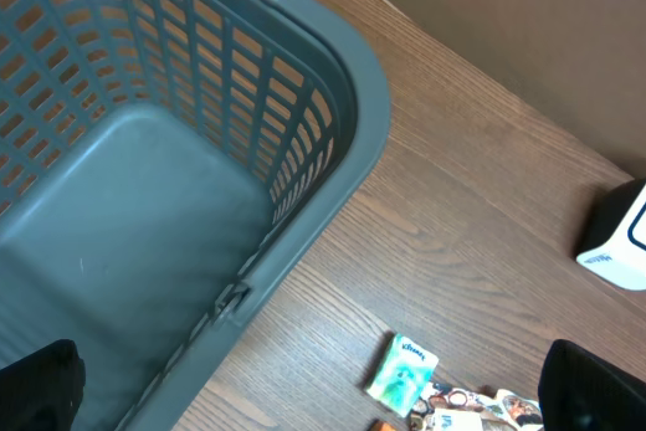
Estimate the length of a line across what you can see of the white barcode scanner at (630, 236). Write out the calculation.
Physical span ≈ 13.2 cm
Opposite edges: (630, 181), (630, 288)
Span in the image = 288 − 181 = 107 px
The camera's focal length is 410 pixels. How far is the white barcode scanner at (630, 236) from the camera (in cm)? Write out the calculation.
Depth = focal length × physical span / span in the image = 410 × 13.2 / 107 = 50.6 cm
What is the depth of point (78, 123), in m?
0.426
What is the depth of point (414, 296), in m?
0.490
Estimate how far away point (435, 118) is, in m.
0.548
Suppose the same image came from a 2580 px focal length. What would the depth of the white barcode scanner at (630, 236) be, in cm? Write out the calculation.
Depth = focal length × physical span / span in the image = 2580 × 13.2 / 107 = 318.3 cm
